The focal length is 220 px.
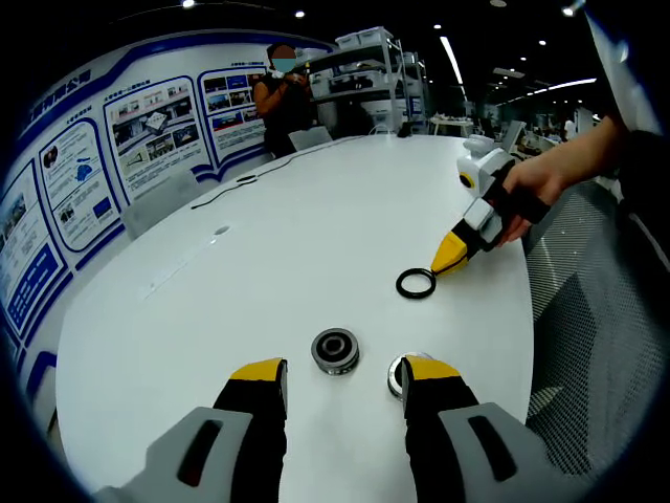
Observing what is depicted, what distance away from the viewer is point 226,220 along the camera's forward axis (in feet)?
1.73

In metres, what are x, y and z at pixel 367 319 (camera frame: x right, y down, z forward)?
(0.028, 0.065, 0.226)

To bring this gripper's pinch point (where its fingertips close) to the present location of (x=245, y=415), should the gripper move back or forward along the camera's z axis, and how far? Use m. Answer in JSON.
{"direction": "back", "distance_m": 0.058}

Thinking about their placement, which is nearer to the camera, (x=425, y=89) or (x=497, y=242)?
(x=497, y=242)

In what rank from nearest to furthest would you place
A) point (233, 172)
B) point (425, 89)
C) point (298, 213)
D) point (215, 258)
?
point (215, 258)
point (298, 213)
point (233, 172)
point (425, 89)

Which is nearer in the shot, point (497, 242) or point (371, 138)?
point (497, 242)

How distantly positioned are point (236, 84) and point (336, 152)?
1865mm

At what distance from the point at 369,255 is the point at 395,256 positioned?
0.04 meters

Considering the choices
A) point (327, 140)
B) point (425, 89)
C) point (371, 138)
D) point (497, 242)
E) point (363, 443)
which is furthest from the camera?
point (425, 89)

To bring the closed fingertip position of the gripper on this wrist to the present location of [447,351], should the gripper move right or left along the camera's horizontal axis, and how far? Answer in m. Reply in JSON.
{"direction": "right", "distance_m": 0.096}

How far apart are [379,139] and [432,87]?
15.850ft

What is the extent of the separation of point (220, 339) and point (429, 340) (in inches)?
9.19

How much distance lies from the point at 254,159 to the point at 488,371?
8.992 ft

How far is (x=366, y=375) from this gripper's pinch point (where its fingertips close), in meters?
0.08

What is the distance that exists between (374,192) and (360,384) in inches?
16.96

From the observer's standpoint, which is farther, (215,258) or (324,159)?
(324,159)

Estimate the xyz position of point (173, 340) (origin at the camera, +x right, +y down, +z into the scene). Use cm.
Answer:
(-23.1, 11.4, 22.5)

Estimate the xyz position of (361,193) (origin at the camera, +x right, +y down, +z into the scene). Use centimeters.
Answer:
(5.0, -15.1, 51.3)

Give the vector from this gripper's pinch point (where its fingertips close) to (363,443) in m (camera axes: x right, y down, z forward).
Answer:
(0.014, 0.084, 0.009)

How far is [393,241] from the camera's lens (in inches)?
13.06

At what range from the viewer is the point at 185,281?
0.33 metres

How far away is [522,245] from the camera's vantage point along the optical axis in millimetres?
287

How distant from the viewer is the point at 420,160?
72.0 cm

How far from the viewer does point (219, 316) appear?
0.834 feet

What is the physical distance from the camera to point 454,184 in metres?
0.49

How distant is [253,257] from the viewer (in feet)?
1.17

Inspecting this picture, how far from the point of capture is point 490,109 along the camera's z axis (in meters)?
3.73
